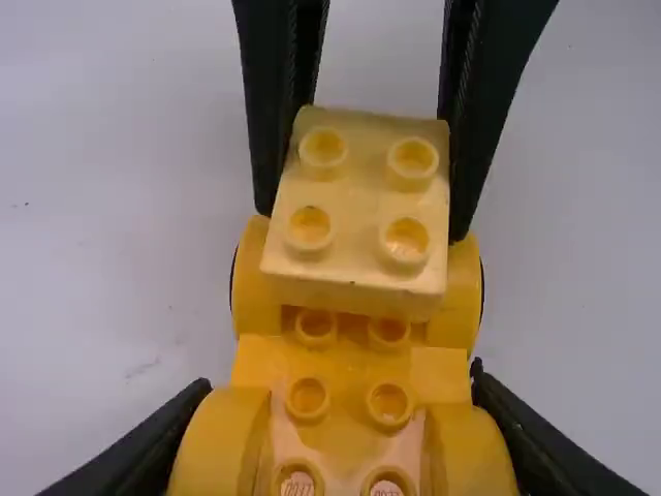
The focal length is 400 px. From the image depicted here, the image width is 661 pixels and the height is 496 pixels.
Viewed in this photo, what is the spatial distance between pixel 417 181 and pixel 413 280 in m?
0.018

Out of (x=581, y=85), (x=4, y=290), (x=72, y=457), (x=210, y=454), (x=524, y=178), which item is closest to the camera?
(x=210, y=454)

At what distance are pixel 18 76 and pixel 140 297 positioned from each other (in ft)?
0.526

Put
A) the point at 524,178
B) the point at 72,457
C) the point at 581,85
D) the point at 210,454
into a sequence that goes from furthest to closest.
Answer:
the point at 581,85 → the point at 524,178 → the point at 72,457 → the point at 210,454

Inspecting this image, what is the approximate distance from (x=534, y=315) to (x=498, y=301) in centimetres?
1.1

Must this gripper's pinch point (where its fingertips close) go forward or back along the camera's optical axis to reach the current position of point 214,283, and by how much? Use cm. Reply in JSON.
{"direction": "forward", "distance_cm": 3.0}

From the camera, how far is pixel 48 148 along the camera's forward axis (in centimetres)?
16.4

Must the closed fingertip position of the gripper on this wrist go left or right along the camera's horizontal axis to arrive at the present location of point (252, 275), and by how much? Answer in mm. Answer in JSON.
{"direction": "left", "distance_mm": 20}

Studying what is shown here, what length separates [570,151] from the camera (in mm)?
162

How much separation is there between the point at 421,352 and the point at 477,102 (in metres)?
0.051

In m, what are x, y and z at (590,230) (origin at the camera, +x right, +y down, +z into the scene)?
(0.086, -0.007, 0.137)

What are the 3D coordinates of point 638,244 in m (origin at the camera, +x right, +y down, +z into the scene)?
(0.100, -0.003, 0.133)

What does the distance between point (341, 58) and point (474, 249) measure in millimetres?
156

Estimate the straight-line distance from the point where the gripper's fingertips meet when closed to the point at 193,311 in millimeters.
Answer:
52

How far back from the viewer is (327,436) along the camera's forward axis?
3.04 inches

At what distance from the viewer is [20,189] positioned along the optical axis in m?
0.150

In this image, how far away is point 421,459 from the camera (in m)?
0.075

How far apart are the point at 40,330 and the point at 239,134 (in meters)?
0.100

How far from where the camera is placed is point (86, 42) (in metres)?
0.219

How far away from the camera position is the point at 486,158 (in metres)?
0.073

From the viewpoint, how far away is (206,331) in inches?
4.52

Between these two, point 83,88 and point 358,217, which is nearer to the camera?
point 358,217

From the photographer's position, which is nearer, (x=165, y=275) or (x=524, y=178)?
(x=165, y=275)

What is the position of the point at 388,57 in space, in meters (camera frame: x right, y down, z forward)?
(0.026, -0.101, 0.208)

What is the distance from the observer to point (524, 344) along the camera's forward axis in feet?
0.367

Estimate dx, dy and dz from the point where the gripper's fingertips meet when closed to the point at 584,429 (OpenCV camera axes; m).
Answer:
(0.060, 0.009, 0.004)
